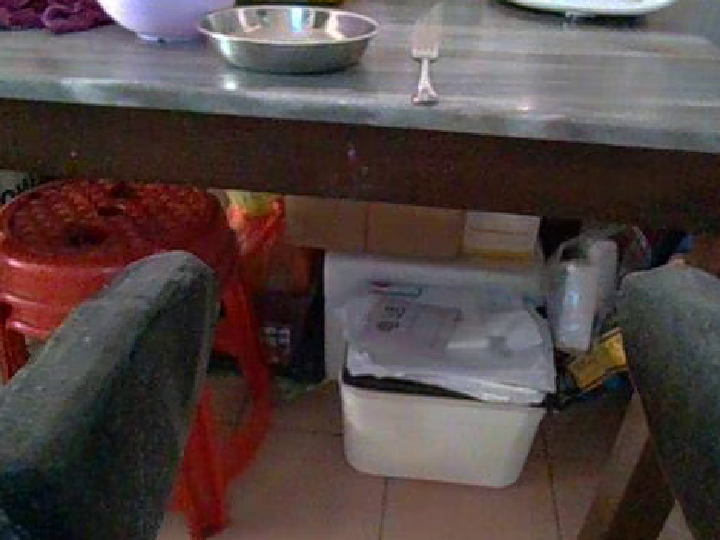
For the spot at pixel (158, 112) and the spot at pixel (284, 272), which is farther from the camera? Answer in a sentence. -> Between the spot at pixel (158, 112) and the spot at pixel (284, 272), the more distant from the lens is the spot at pixel (284, 272).
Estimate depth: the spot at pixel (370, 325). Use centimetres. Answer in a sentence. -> The spot at pixel (370, 325) sits 95.6 centimeters from the camera.
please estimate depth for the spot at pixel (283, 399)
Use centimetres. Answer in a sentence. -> The distance between the lens and the spot at pixel (283, 399) is 118.3 centimeters.
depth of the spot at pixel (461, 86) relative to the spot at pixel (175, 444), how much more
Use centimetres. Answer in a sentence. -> The camera's distance to the spot at pixel (461, 86) is greater than its distance to the spot at pixel (175, 444) by 41.3 centimeters.
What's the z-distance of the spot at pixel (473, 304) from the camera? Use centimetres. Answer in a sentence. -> The spot at pixel (473, 304) is at a depth of 99.7 centimeters.
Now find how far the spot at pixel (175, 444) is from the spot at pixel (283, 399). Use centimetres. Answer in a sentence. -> From the spot at pixel (283, 399) to the spot at pixel (175, 444) it is 112.9 centimeters.
